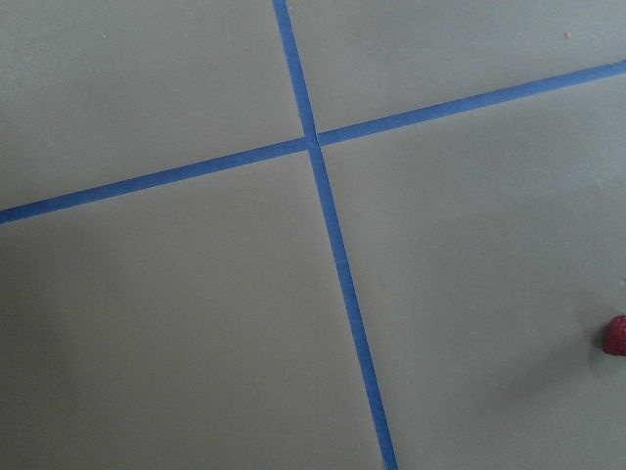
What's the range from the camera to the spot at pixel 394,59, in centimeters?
approximately 34.3 cm
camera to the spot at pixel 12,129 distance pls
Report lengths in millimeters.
approximately 342 mm
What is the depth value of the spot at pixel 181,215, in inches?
approximately 13.5 in
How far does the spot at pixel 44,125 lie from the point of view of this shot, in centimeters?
approximately 34.2 cm
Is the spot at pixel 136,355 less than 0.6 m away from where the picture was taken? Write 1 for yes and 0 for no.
1
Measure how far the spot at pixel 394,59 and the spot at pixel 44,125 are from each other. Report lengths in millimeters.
approximately 268 mm
